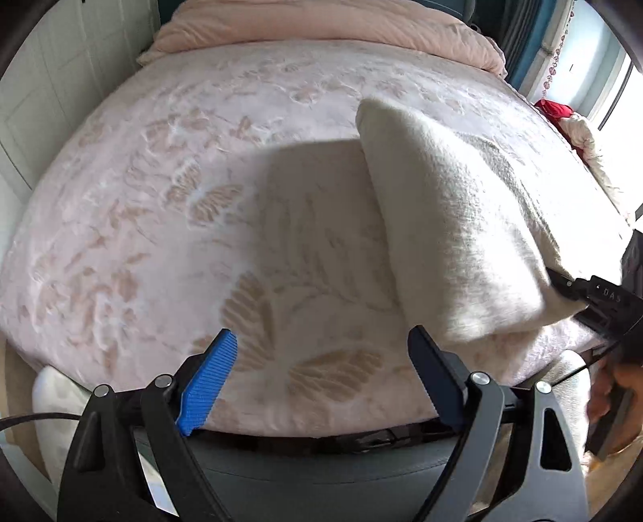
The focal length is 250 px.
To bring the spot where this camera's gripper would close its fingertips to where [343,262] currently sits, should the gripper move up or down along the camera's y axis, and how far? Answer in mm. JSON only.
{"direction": "up", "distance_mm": 34}

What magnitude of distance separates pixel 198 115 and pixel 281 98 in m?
0.142

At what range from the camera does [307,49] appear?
0.543 metres

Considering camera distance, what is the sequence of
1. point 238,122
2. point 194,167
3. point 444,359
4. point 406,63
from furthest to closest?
point 406,63, point 238,122, point 194,167, point 444,359

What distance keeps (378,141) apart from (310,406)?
0.238 metres

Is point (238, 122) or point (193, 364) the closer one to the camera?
point (193, 364)

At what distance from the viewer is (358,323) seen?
0.190 metres

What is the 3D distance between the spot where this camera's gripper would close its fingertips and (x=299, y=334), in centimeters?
5.8

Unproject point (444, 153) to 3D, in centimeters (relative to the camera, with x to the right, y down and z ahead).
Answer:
(10.2, -9.0, 17.3)

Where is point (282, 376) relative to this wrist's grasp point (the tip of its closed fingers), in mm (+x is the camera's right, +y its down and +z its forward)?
(-28, 50, 37)

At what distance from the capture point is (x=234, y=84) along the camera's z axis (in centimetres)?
38.5

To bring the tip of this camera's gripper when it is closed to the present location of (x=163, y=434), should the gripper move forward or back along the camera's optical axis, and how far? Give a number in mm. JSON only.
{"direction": "back", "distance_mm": 87}

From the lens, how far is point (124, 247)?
0.654 feet

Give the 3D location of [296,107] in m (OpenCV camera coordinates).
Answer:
(-0.038, -0.242, 0.332)

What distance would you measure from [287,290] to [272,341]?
43 millimetres

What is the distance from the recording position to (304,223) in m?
0.230

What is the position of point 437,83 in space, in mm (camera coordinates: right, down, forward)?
(331, -505, 507)

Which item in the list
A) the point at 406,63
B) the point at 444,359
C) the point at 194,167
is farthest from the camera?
the point at 406,63

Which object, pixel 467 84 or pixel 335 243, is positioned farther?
pixel 467 84

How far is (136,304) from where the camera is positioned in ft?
0.577

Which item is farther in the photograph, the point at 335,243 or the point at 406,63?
the point at 406,63

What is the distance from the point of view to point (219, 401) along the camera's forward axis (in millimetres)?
155

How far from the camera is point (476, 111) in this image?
0.444m

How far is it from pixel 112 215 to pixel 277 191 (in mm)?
210

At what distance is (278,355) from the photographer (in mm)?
175

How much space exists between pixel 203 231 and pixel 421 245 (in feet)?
0.623

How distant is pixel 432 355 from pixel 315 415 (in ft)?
0.383
